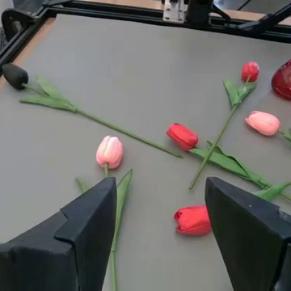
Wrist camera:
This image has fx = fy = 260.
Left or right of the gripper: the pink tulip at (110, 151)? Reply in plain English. To bring the tool in line with the pink tulip at (110, 151), nudge it left.
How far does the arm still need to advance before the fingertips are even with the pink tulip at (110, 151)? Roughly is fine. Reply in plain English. To be level with the pink tulip at (110, 151), the gripper must still advance 0.22m.
